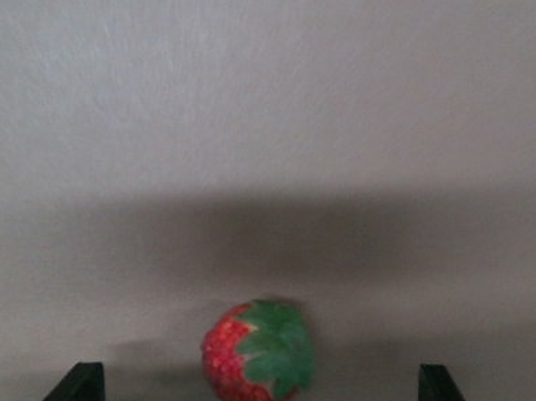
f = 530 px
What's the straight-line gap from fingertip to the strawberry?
0.8 cm
